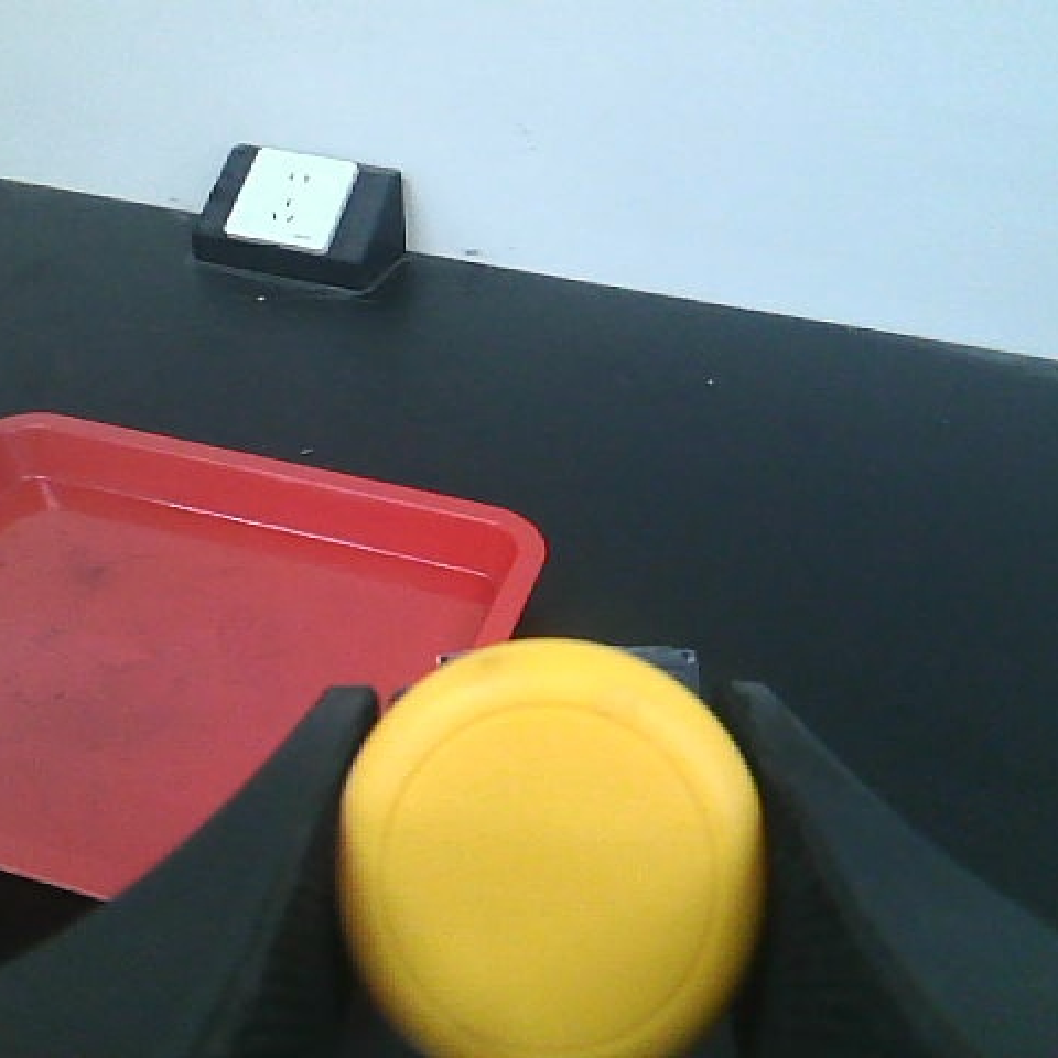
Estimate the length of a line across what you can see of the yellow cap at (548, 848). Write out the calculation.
Real span ~ 3.5 cm
Edges: (342, 848), (761, 848)
Span in the image = 761 - 342 = 419 px
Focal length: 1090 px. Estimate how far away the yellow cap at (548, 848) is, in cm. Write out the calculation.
Distance from the camera = focal length * real span / span in the image = 1090 * 3.5 / 419 = 9.1 cm
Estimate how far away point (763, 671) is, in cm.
53.1
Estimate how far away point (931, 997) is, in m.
0.065
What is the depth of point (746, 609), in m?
0.565
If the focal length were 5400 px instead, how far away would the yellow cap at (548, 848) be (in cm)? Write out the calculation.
Distance from the camera = focal length * real span / span in the image = 5400 * 3.5 / 419 = 45.1 cm
